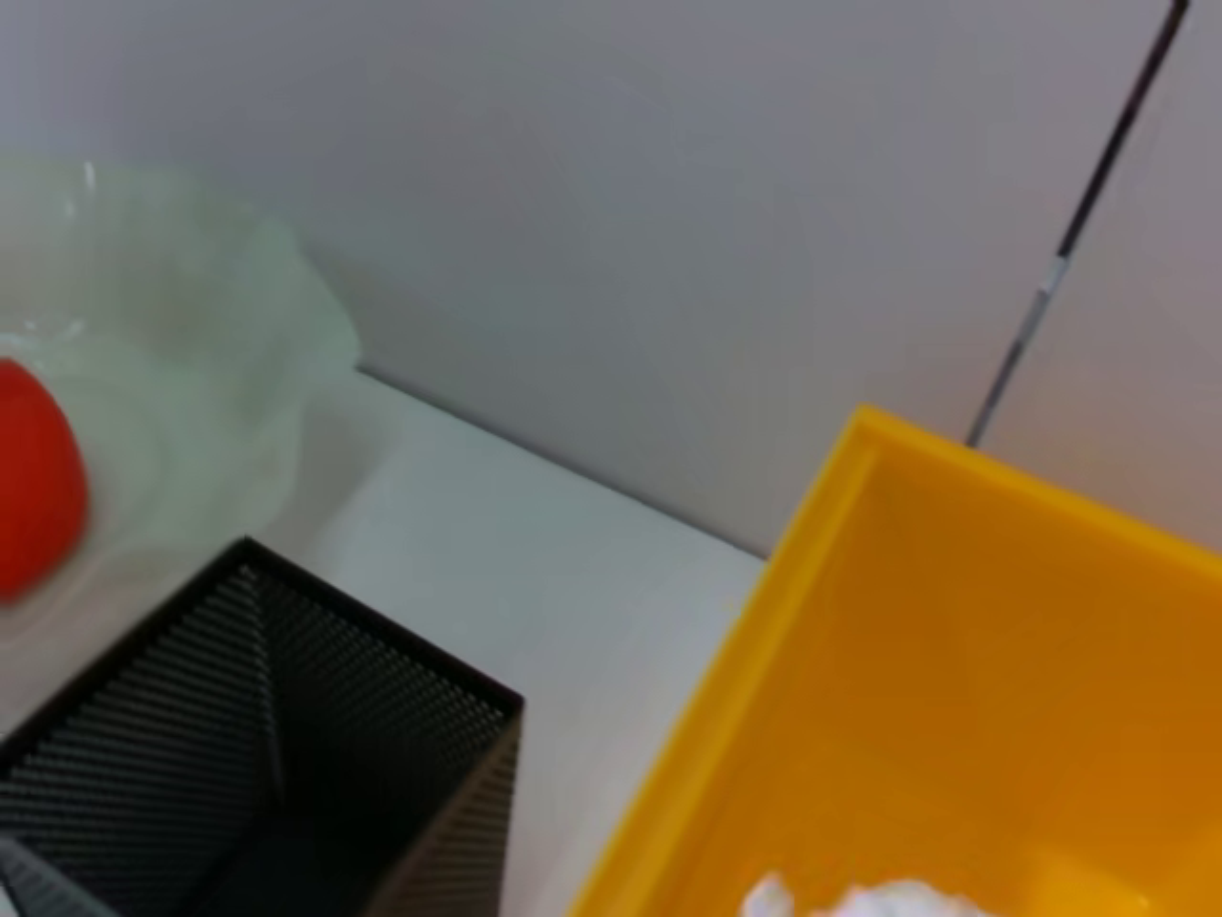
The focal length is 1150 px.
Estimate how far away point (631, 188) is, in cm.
34.6
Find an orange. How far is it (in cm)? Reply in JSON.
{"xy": [29, 478], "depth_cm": 34.0}
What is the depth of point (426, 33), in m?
0.34
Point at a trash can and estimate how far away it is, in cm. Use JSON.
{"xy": [900, 652], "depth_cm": 32.6}
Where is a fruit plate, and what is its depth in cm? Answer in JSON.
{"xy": [170, 362], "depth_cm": 42.6}
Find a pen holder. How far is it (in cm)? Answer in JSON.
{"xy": [249, 765], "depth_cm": 28.5}
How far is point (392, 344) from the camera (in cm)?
43.6
